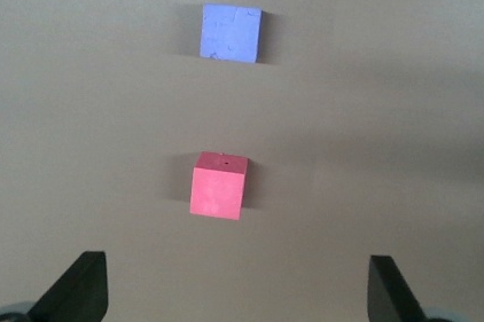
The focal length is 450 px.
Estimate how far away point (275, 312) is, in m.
0.623
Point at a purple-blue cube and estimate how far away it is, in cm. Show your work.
Position in the image: (233, 33)
Opposite edges: (201, 30), (260, 36)
Apparent size = √((260 - 201)² + (36 - 30)²) = 59 px
True size ≈ 6.4 cm
Distance from the camera = focal length · true size / apparent size = 450 · 6.4 / 59 = 48.8 cm
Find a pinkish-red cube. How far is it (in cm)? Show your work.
Position in the image: (218, 187)
Opposite edges: (213, 217), (222, 153)
Apparent size = √((222 - 213)² + (217 - 153)²) = 65 px
True size ≈ 7.9 cm
Distance from the camera = focal length · true size / apparent size = 450 · 7.9 / 65 = 54.7 cm
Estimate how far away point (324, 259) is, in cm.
60.4
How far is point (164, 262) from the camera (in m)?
0.610
